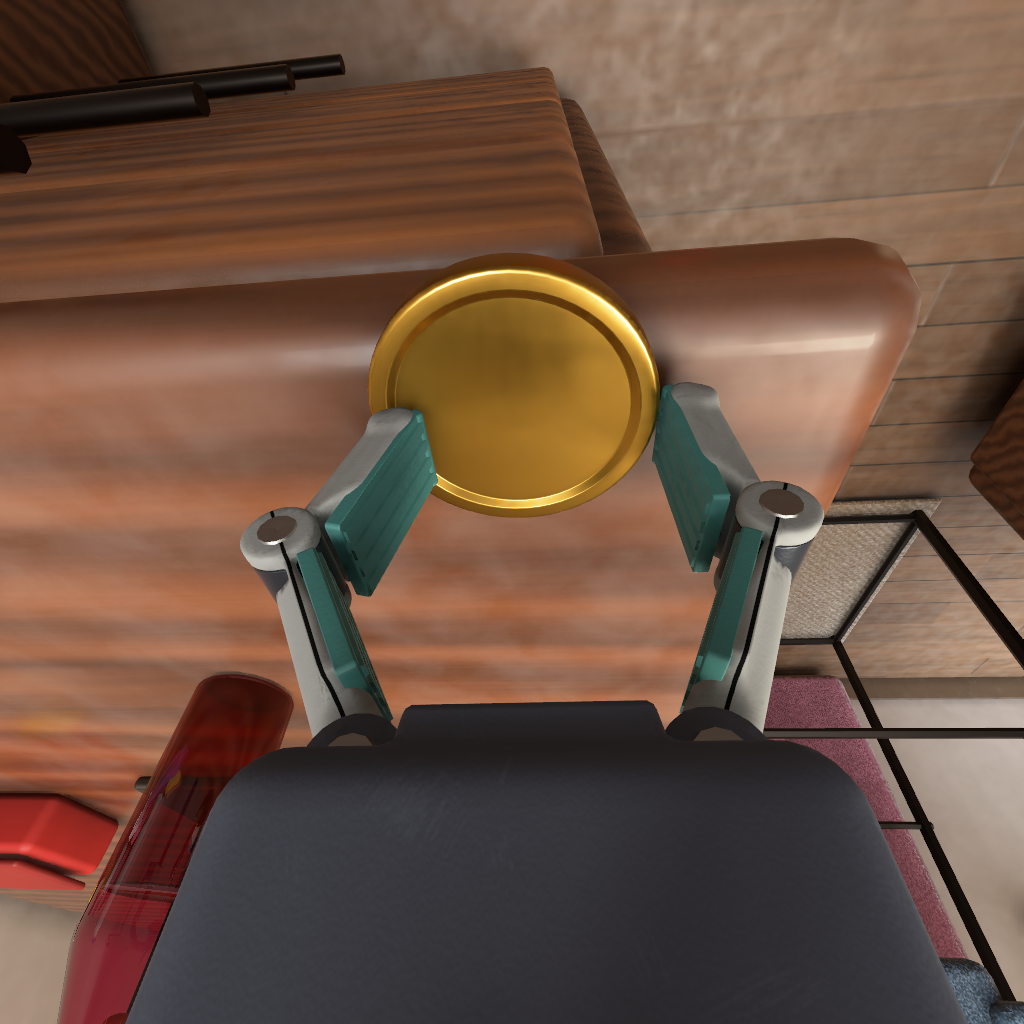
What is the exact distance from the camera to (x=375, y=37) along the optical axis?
80.3 centimetres

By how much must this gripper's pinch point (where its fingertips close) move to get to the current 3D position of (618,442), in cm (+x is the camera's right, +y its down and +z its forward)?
(2.5, -0.3, 0.5)

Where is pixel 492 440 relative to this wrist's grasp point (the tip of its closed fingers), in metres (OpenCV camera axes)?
(-0.010, -0.003, 0.006)

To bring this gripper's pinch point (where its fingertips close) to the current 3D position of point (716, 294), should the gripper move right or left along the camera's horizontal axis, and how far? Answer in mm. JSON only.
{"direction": "right", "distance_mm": 48}

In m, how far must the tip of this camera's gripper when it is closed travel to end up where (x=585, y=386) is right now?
0.02

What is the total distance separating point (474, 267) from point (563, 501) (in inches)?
2.79

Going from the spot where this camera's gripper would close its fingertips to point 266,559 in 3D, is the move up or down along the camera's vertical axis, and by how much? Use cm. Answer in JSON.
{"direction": "down", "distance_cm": 2.6}

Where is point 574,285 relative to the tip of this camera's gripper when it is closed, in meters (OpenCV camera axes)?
(0.009, -0.032, -0.026)

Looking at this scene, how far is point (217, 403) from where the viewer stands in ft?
0.50

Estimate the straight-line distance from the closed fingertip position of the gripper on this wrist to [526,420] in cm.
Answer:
0.8

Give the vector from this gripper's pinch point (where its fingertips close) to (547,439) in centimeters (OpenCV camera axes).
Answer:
(0.5, -0.3, 0.5)

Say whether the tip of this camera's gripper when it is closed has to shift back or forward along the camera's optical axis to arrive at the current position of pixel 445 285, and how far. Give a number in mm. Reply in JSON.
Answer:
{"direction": "back", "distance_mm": 25}

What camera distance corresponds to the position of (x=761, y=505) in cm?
9.5

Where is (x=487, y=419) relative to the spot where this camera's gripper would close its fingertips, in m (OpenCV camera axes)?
(-0.011, -0.008, 0.001)

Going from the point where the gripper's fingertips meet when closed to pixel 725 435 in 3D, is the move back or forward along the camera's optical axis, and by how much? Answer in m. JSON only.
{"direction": "back", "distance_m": 0.022}

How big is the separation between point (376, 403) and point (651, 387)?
0.231 ft

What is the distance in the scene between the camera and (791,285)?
130 millimetres

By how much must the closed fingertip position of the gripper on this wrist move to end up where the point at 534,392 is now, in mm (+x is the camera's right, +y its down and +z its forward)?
(1, -14, -5)

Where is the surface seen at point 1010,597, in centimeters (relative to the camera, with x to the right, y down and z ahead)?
(171.8, 29.5, 174.2)

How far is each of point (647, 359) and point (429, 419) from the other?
0.06 m
